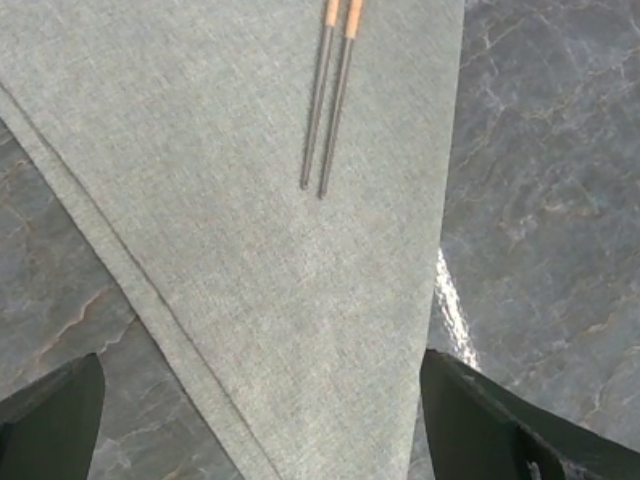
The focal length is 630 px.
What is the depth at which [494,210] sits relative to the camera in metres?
0.424

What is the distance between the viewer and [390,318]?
0.377m

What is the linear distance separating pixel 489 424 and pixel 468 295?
30.8 centimetres

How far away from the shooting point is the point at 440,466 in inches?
5.19

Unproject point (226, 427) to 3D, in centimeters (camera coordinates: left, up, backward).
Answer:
(5.1, -10.1, -33.2)

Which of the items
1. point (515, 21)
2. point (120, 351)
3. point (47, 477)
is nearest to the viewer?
point (47, 477)

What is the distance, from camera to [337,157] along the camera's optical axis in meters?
0.386

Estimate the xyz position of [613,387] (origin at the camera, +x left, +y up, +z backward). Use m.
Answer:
(-0.197, -0.100, -0.436)

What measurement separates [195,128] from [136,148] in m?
0.036

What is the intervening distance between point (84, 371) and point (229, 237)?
0.729ft

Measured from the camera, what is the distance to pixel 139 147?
1.123 ft

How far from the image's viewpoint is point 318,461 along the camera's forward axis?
0.347 metres

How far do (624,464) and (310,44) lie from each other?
34.6 cm

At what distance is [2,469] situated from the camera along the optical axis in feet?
0.286

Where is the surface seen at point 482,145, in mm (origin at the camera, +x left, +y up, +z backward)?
(-106, 61, -430)

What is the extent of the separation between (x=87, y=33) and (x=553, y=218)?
31.6cm

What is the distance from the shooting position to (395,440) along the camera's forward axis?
14.20 inches

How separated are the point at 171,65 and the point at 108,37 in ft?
0.120

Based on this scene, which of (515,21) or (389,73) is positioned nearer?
(389,73)

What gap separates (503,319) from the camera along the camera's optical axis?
1.352 feet

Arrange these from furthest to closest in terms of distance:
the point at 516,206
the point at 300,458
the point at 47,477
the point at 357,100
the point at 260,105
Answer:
the point at 516,206 → the point at 357,100 → the point at 260,105 → the point at 300,458 → the point at 47,477

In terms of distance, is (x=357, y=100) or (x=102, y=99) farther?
(x=357, y=100)

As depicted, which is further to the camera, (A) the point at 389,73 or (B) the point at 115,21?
(A) the point at 389,73
